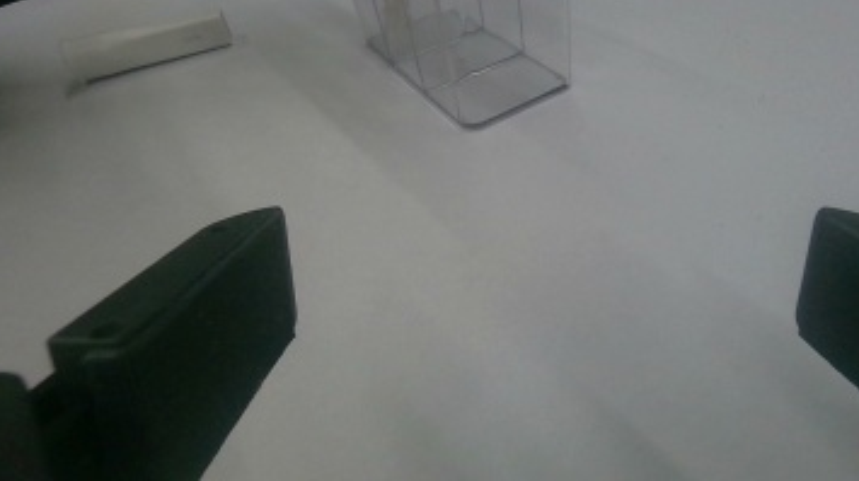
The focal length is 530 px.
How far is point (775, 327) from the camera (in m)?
0.144
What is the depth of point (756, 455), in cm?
12.0
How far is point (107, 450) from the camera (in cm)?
5.0
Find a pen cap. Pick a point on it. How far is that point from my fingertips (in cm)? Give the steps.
Where the fingertips would meet: at (530, 221), depth ≈ 11.2 cm
Pen cap: at (143, 47), depth ≈ 31.7 cm
Forward = object depth − fingertip depth = 31.7 − 11.2 = 20.5 cm
Right of the fingertips ≈ -21.8 cm
Down from the fingertips ≈ -9.4 cm
Straight-line distance = √(forward² + right² + down²) = √(20.5² + (-21.8)² + (-9.4)²) = 31.4 cm
